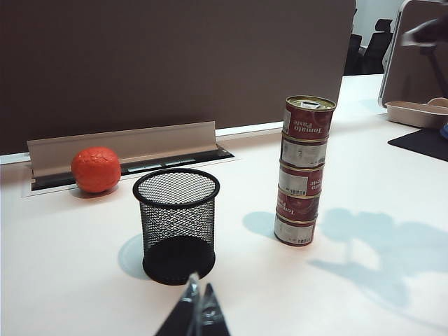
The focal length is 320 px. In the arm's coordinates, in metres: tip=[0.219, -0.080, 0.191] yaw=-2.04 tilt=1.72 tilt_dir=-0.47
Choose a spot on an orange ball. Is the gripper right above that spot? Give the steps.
Orange ball: pixel (96, 169)
Going straight down, the gripper lands: below the picture
Offset right in the picture ≈ -0.198 m
Offset up in the picture ≈ 0.374 m
Picture right, in the arm's axes = (cos(yaw), sin(yaw)) = (cos(-2.04), sin(-2.04)) = (-0.452, -0.892)
Picture up, in the arm's axes = (-sin(yaw), cos(yaw)) = (0.892, -0.452)
Move = offset right × picture right + offset up × picture up = -0.198 × (-0.452, -0.892) + 0.374 × (0.892, -0.452) = (0.423, 0.008) m
Target = tip + move = (0.219, -0.080) + (0.423, 0.008) = (0.642, -0.072) m
Distance to move = √(0.423² + 0.008²) = 0.423 m
Lined up (within 0.02 m)? 0.423 ≥ 0.02, so no
